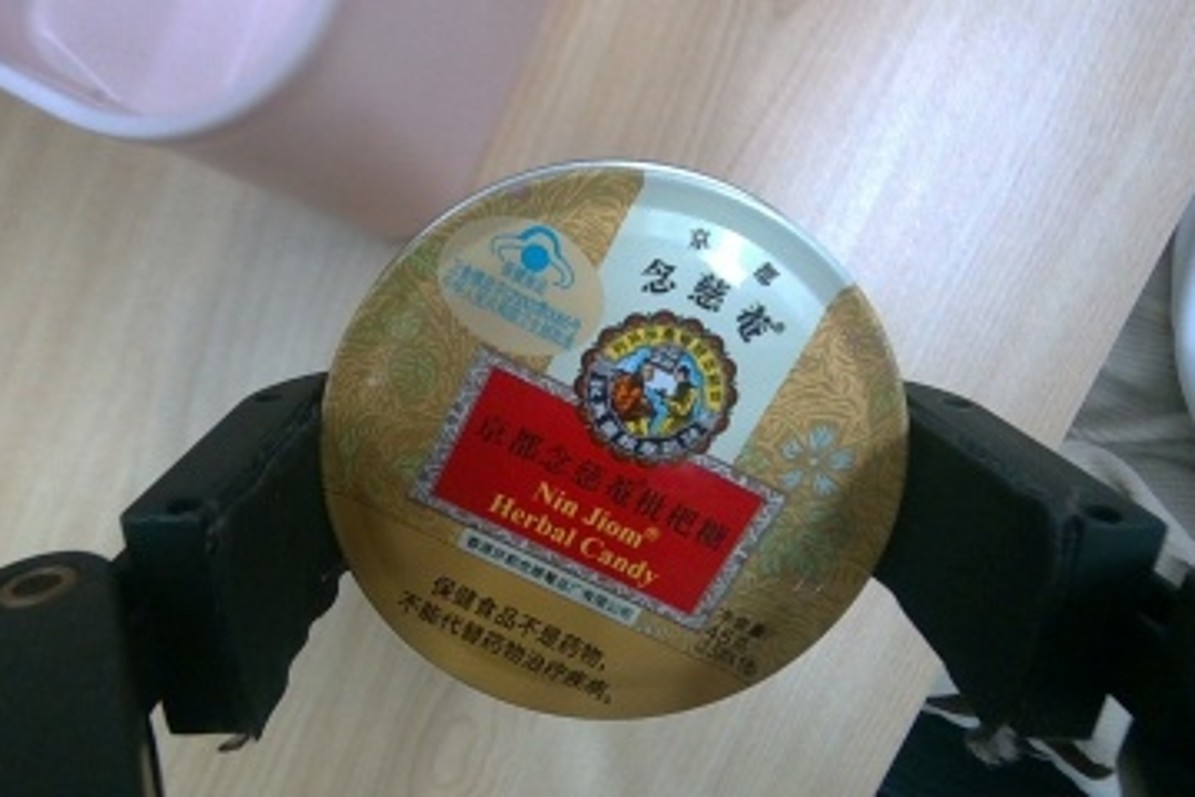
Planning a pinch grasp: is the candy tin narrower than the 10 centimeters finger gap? Yes
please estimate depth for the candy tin Its depth is about 8.3 centimeters.
